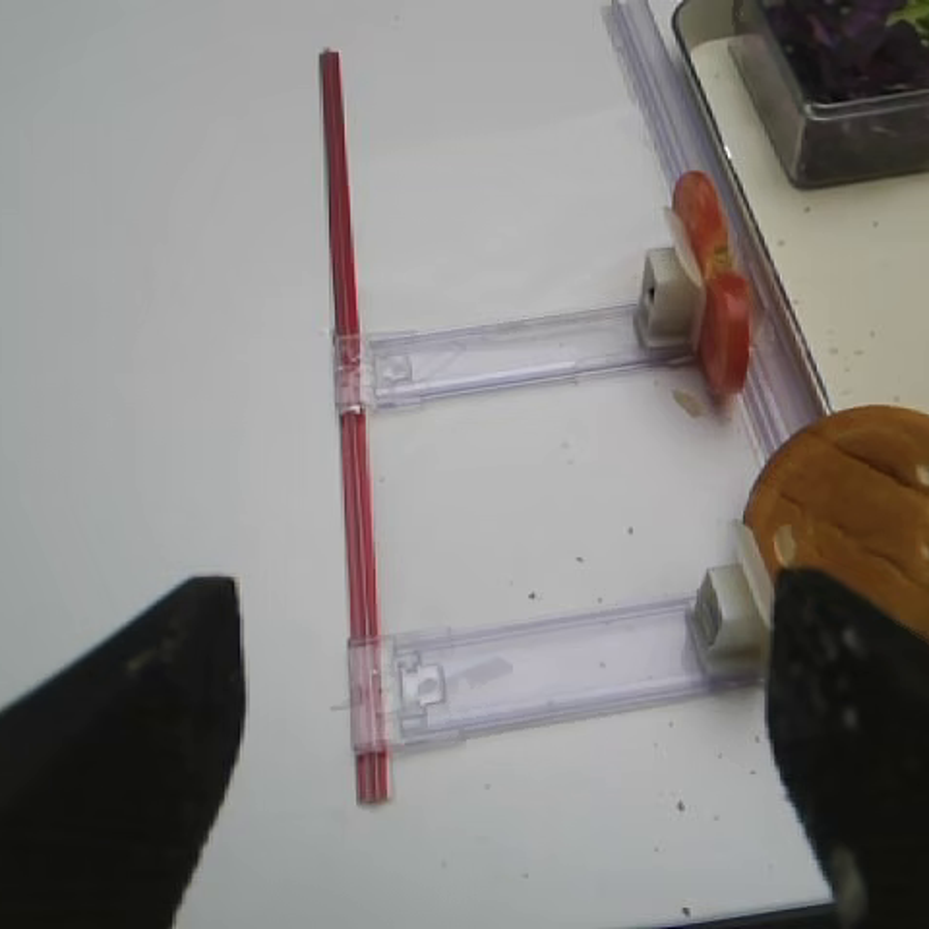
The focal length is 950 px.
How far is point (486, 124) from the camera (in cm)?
49.5
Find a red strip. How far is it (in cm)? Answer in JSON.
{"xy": [357, 484], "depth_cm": 37.9}
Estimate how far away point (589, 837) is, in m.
0.303
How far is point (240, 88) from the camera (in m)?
0.522
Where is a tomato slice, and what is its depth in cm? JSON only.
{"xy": [722, 347], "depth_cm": 34.8}
